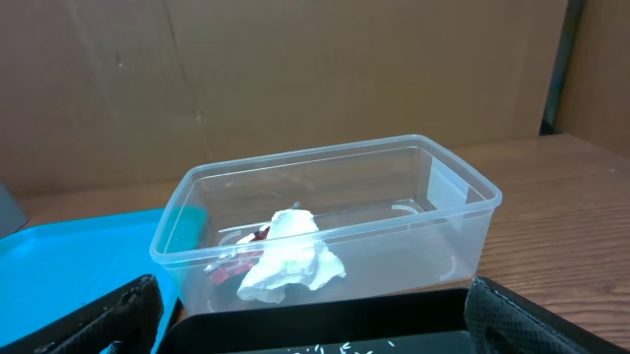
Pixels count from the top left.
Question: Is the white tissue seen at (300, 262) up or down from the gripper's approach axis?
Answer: down

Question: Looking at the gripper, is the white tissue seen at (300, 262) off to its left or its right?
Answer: left

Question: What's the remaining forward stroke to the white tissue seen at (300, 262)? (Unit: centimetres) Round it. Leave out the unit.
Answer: 16

